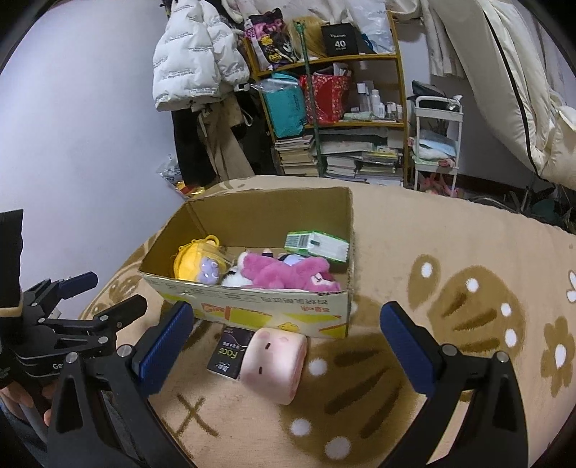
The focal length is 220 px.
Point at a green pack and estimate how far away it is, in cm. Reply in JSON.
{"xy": [317, 245], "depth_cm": 24.1}
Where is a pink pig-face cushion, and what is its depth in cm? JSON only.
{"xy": [274, 362], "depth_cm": 18.3}
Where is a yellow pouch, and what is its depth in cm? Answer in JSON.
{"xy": [196, 261], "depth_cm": 28.2}
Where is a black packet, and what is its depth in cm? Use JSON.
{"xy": [230, 351], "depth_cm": 22.6}
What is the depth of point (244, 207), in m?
0.305
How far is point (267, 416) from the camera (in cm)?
18.3
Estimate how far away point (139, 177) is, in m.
1.020
